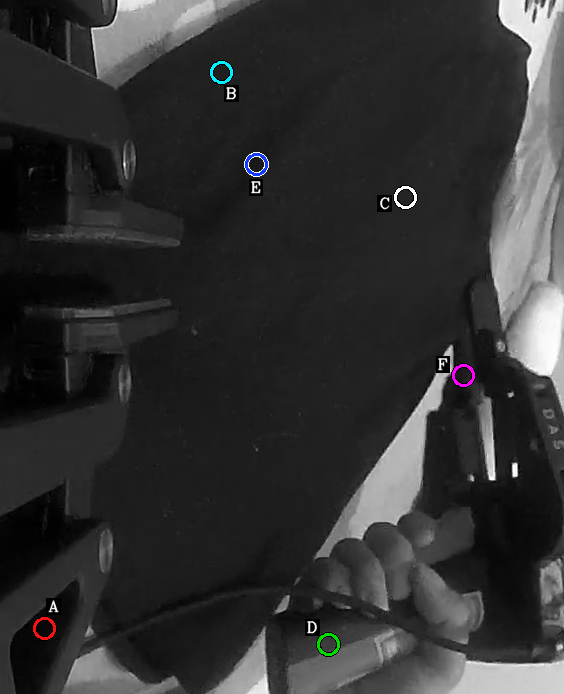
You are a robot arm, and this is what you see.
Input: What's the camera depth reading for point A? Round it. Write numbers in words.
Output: Nine centimetres.
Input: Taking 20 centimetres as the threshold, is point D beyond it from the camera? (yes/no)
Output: Yes.
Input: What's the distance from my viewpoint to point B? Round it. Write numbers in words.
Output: Sixteen centimetres.
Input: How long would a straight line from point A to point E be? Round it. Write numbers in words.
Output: Thirteen centimetres.
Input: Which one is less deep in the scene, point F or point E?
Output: Point E.
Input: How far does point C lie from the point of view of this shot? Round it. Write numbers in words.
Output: Twenty-six centimetres.
